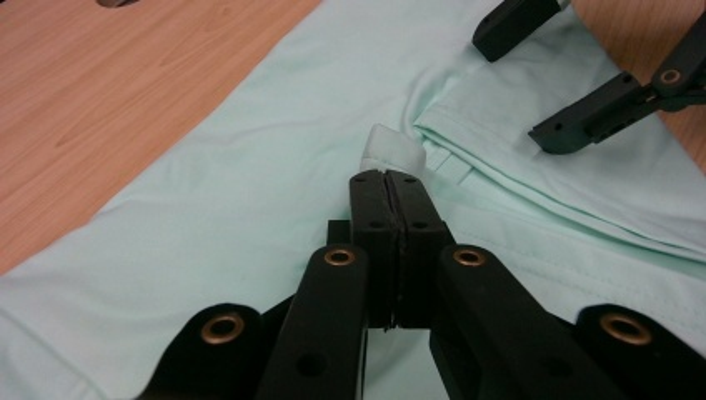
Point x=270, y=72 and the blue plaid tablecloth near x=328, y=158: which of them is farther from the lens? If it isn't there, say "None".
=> None
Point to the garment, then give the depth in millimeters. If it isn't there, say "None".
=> x=250, y=192, 169 mm
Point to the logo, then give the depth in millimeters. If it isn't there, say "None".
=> None
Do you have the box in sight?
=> No.
